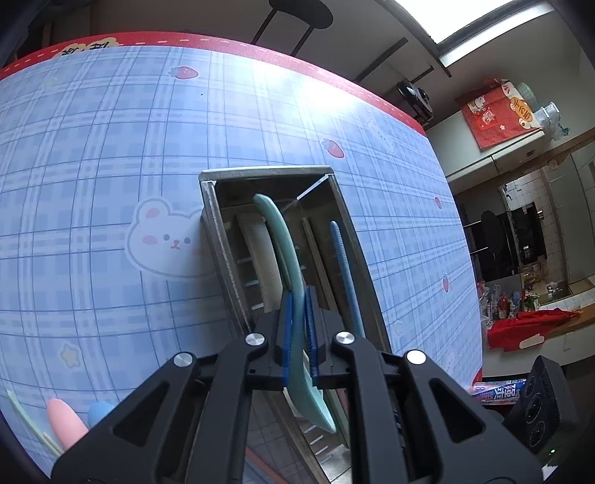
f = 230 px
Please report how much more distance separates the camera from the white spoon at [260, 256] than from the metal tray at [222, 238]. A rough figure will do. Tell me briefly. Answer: Looks like 31 mm.
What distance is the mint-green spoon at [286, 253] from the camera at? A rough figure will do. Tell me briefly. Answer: 119 mm or so.
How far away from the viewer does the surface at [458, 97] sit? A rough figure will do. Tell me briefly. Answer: Around 1202 mm.
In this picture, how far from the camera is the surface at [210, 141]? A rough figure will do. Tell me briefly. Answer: Maybe 160 mm.
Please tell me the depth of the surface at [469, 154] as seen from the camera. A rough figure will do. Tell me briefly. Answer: 1213 mm, roughly.
